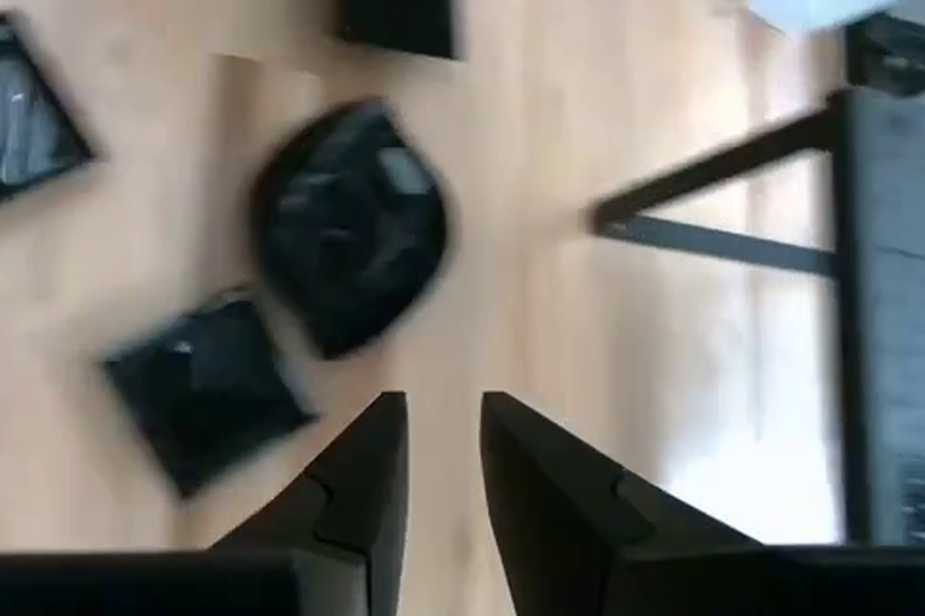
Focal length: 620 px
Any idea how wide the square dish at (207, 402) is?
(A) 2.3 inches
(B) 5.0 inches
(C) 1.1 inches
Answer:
A
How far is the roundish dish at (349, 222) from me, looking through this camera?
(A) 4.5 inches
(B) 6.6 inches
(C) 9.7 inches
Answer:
C
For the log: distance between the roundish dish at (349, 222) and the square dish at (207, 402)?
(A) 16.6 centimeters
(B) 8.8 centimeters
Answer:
B
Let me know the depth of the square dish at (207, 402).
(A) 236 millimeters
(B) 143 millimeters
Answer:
A
